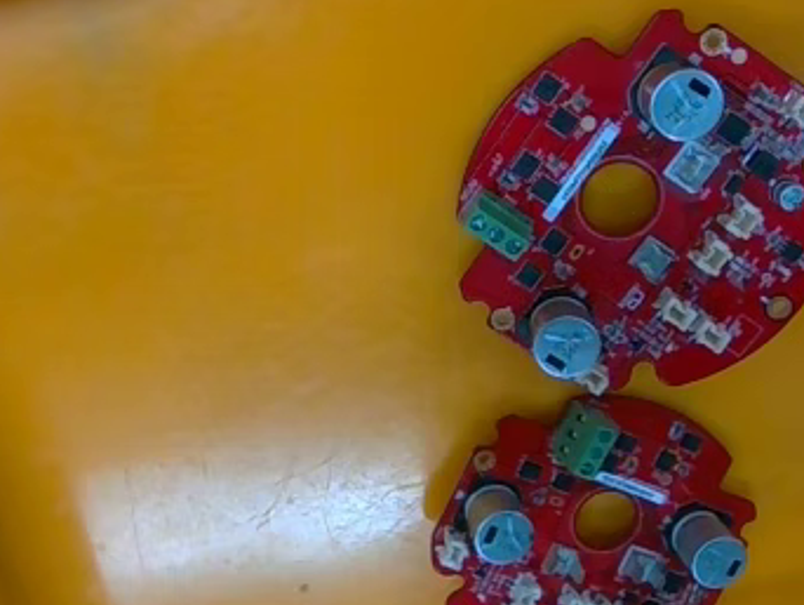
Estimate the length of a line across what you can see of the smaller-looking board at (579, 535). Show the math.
True size: about 9.3 cm
Endpoints: (437, 567), (746, 499)
Apparent size = sqrt((746 - 437)^2 + (567 - 499)^2) = 316 px
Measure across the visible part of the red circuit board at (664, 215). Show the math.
True size: about 9.1 cm
Endpoints: (500, 106), (800, 306)
Apparent size = sqrt((800 - 500)^2 + (306 - 106)^2) = 361 px
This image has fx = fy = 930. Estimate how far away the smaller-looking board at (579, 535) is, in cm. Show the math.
Depth = focal length * true size / apparent size = 930 * 9.3 / 316 = 27.4 cm
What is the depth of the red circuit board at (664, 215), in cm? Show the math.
Depth = focal length * true size / apparent size = 930 * 9.1 / 361 = 23.4 cm
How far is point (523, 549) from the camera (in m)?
0.245
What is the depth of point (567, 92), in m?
0.219
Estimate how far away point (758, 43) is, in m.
0.221
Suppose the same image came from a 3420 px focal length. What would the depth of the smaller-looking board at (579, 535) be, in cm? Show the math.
Depth = focal length * true size / apparent size = 3420 * 9.3 / 316 = 100.7 cm
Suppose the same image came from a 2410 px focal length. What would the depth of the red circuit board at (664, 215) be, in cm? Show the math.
Depth = focal length * true size / apparent size = 2410 * 9.1 / 361 = 60.8 cm
